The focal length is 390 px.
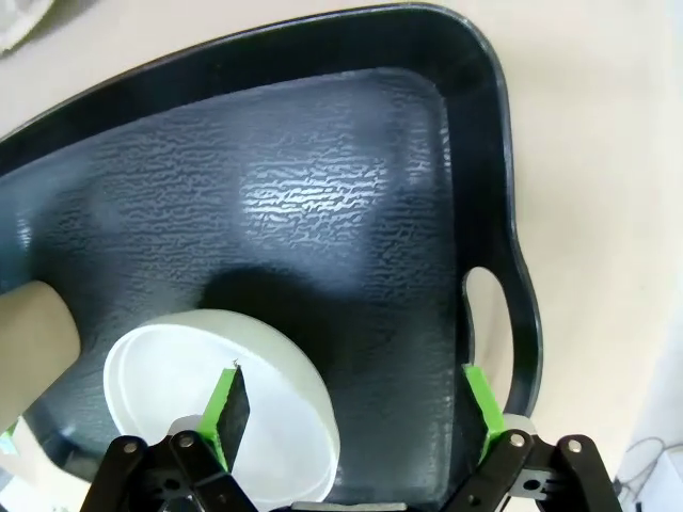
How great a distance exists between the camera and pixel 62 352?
0.21m

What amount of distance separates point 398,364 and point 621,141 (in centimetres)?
14.8

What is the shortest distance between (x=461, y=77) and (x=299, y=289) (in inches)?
4.51

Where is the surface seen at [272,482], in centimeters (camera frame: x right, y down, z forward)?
(-3.6, 10.7, 16.8)

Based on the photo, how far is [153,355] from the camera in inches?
6.49

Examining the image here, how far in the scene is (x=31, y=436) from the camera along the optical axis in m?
0.31

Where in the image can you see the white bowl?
[207, 389]

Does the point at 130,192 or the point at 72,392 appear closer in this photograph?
the point at 130,192

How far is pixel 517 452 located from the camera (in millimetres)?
88

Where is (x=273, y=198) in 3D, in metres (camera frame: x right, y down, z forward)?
(-0.032, -0.029, 0.165)

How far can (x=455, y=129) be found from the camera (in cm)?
14.0

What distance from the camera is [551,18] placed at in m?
0.12

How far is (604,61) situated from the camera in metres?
0.12

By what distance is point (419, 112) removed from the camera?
0.468ft

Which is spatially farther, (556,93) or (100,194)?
(100,194)

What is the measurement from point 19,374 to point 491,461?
24.5 cm

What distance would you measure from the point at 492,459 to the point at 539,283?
0.10 metres

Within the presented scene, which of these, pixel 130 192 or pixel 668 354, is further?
pixel 668 354
